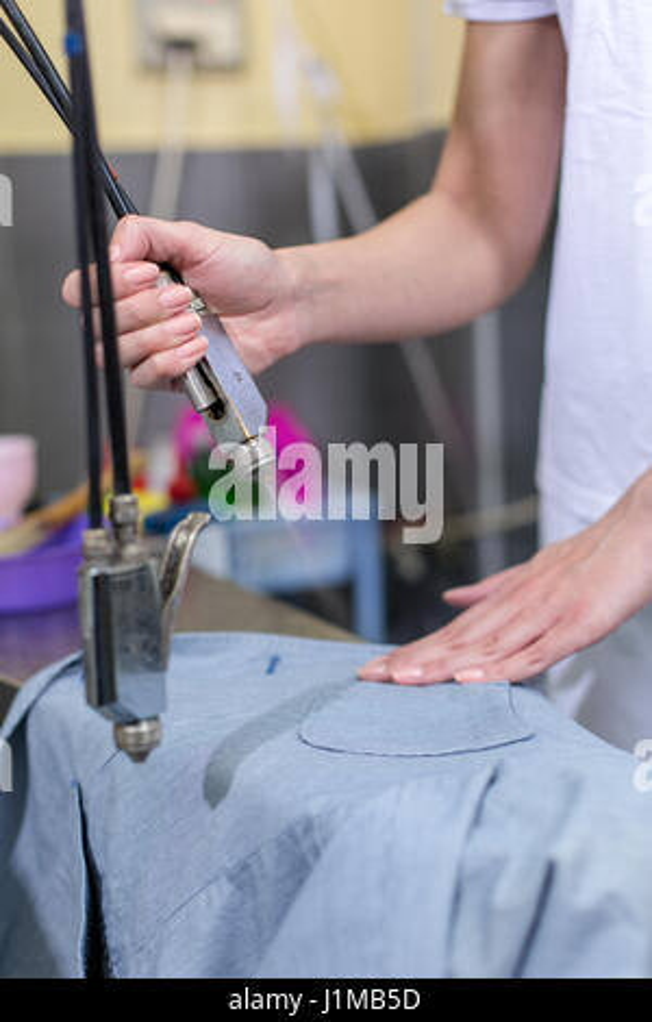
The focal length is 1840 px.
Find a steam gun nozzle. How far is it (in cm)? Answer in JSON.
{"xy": [131, 622], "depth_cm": 83.1}
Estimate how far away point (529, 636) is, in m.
1.046
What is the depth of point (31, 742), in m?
1.075
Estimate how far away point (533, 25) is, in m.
1.215
